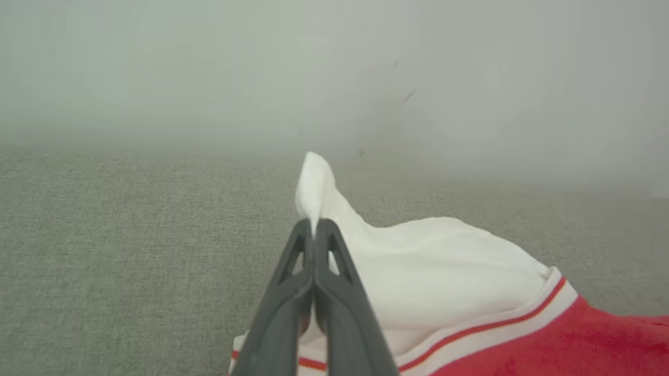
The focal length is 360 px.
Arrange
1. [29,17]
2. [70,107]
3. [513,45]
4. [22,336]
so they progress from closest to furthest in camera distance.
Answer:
1. [22,336]
2. [29,17]
3. [70,107]
4. [513,45]

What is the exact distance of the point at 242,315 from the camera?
162 millimetres

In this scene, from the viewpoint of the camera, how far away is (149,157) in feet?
0.767

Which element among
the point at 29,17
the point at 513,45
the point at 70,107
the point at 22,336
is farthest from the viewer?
the point at 513,45

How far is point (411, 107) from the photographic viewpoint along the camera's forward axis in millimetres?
422

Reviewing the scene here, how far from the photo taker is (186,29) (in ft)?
1.036

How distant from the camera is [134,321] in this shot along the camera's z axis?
0.480 ft

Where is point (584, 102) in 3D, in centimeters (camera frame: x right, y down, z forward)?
(31.4, -10.8, 46.2)

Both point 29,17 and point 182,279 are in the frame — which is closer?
point 182,279

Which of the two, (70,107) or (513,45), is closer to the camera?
(70,107)

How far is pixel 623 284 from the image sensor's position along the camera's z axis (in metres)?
0.251

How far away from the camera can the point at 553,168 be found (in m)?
0.542

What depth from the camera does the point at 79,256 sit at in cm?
16.2

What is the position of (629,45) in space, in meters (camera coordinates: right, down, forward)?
(0.336, -0.163, 0.415)

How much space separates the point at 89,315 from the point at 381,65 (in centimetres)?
33.7

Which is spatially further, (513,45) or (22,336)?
(513,45)

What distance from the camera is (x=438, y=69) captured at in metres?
0.394

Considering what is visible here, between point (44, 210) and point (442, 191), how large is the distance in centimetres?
27.0

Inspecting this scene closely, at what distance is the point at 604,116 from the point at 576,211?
9.84 inches

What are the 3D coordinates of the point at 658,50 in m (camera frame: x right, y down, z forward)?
(0.380, -0.162, 0.426)

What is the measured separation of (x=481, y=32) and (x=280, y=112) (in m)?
0.226

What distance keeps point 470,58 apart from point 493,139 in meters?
0.134

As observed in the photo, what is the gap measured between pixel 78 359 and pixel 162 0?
290 mm
